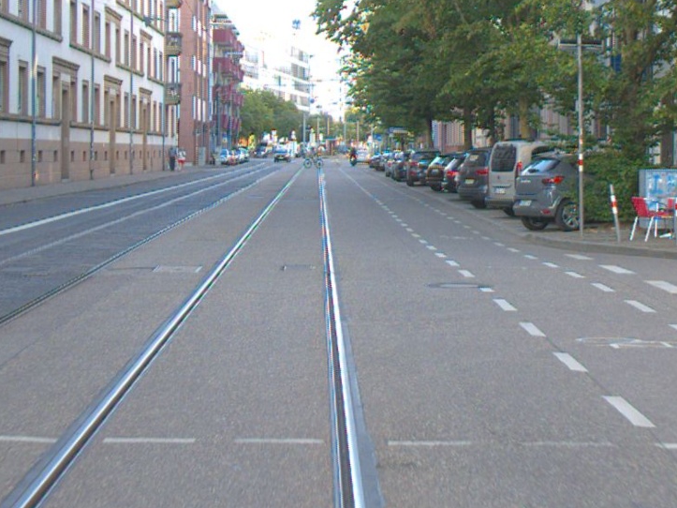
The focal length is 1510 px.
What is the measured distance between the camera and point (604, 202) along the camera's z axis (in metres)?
28.8

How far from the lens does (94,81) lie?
69372 mm

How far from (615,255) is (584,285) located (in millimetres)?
5838

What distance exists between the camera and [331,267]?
2041 cm

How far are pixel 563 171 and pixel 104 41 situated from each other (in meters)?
46.5

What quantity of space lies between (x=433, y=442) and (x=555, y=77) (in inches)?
802

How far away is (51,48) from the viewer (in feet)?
191

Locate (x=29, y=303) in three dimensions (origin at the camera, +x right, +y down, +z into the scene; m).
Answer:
(-3.13, 0.47, 15.45)

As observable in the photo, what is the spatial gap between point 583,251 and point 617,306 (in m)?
9.16

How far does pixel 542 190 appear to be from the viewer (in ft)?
98.0

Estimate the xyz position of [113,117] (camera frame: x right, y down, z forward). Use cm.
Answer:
(-1149, -664, 7711)

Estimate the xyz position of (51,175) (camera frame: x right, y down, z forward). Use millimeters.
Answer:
(-11131, -2909, 58681)

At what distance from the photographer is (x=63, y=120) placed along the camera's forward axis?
60.9 metres

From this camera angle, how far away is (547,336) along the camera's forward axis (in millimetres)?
12353

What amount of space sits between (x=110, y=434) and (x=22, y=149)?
45780 millimetres

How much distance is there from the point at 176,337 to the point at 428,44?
134 feet

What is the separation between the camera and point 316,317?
546 inches

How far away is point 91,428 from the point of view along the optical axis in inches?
336
